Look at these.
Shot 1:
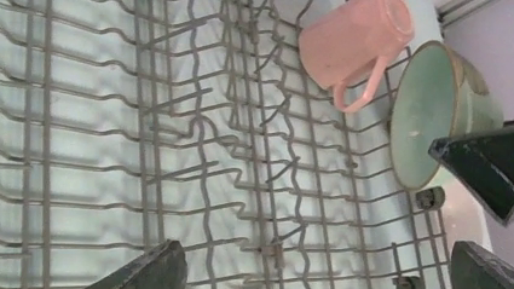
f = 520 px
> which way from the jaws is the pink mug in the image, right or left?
right
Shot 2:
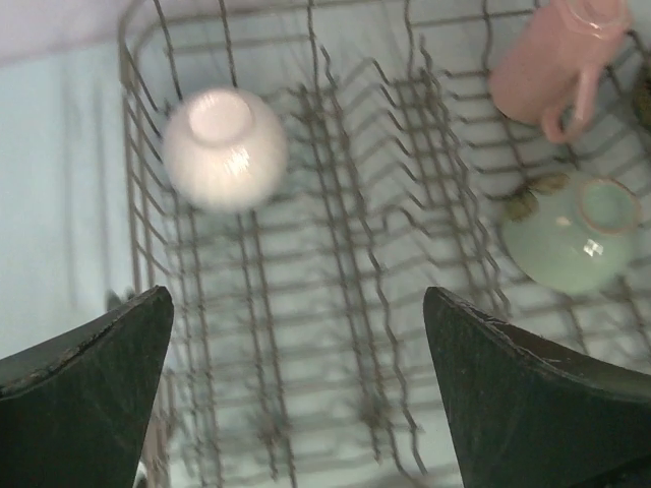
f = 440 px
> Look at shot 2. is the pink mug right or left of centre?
right
